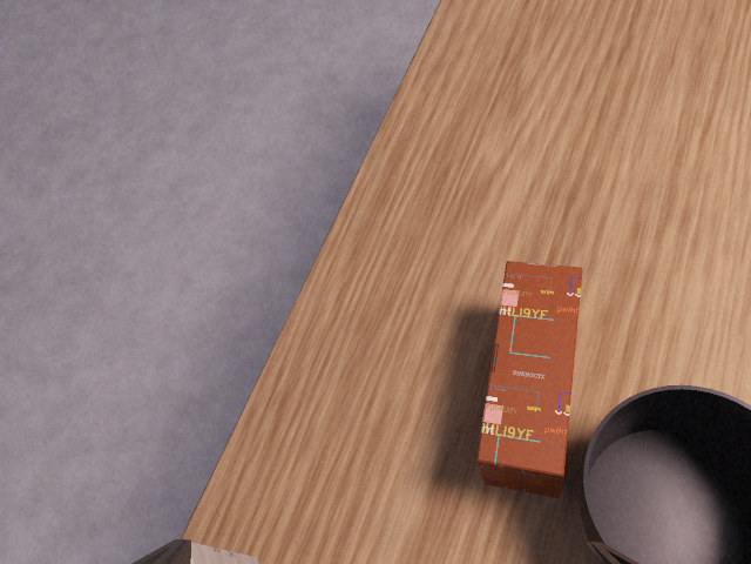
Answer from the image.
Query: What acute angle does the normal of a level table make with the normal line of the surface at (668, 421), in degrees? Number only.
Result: 87
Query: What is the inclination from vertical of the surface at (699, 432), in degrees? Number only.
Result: 4
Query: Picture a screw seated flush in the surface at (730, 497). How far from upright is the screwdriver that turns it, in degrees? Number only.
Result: 0
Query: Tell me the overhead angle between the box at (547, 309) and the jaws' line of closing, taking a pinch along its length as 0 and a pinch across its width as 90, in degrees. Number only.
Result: 78
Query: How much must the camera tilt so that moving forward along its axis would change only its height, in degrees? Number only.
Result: 31
